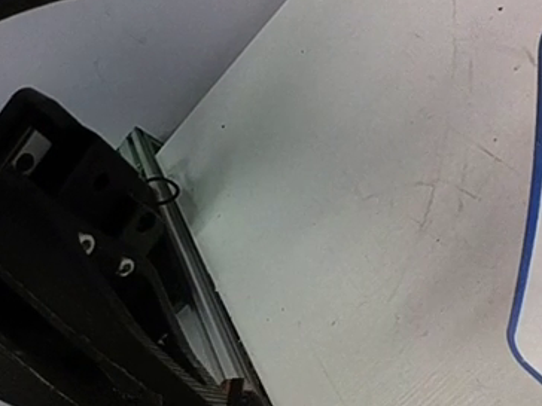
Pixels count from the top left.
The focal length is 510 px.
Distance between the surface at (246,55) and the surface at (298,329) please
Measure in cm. 36.9 cm
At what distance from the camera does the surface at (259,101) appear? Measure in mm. 582 mm
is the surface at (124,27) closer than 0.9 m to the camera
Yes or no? Yes
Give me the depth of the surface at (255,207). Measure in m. 0.518 m
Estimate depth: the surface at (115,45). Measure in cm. 59.4 cm
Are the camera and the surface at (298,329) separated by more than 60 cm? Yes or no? No
